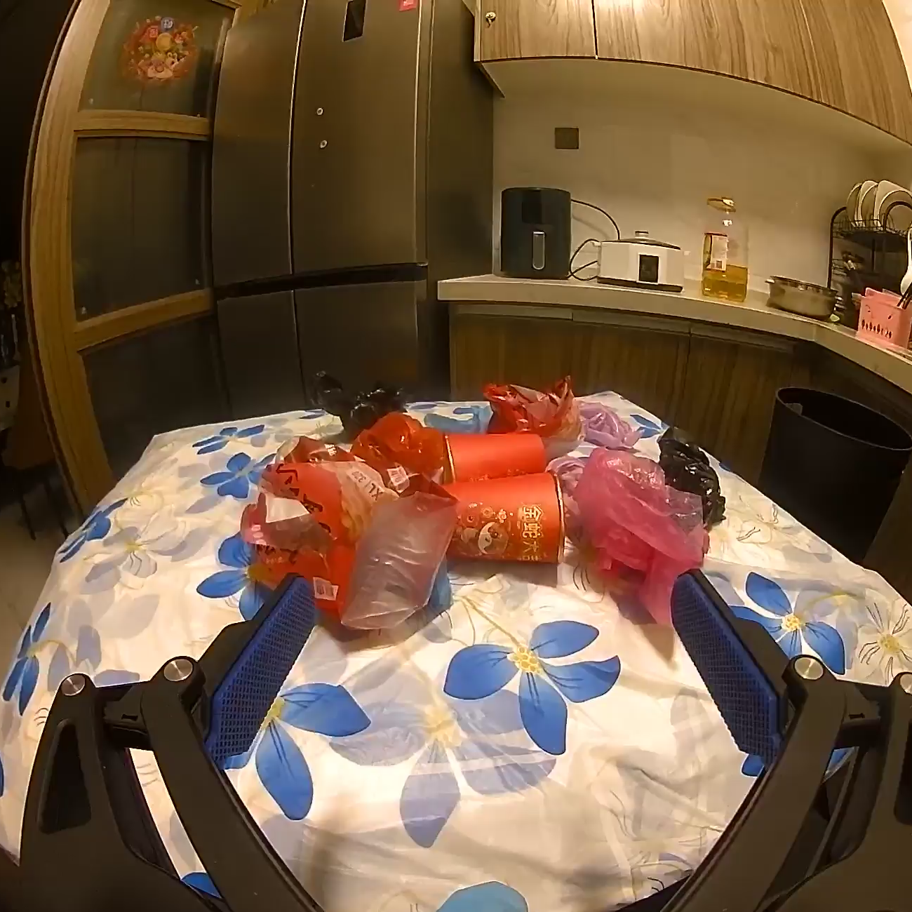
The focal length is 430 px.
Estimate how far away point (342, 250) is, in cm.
92.4
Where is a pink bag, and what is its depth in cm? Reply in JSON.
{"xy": [644, 530], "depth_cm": 25.6}
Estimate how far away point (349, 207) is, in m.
0.871
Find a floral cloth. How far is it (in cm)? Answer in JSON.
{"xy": [523, 748], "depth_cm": 18.1}
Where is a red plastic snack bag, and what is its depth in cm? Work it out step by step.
Location: (547, 413)
Endpoints: (491, 415), (578, 408)
Size in the image = √((578 − 491)² + (415 − 408)²) = 87 px
True size ≈ 8.5 cm
Distance from the camera = focal length × true size ÷ size in the image = 430 × 8.5 ÷ 87 = 42.0 cm
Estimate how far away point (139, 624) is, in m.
0.202
